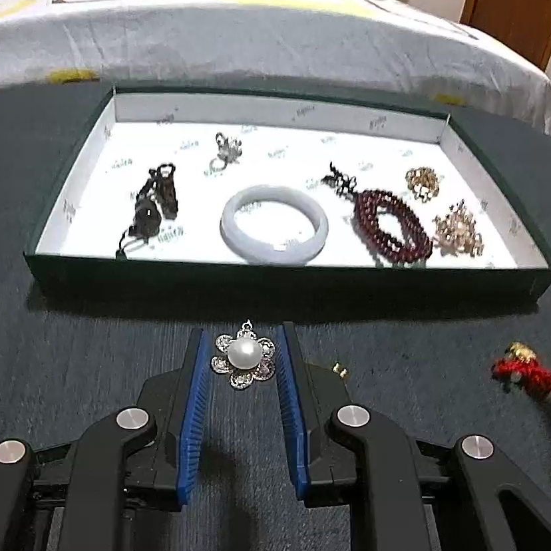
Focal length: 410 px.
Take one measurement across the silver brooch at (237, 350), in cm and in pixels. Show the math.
Actual span ~ 2.1 cm
Opposite edges: (220, 335), (268, 378)
Span in pixels = sqrt((268 - 220)**2 + (378 - 335)**2) = 64 px
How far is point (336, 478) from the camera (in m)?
0.07
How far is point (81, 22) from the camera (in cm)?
47.0
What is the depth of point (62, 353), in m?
0.19
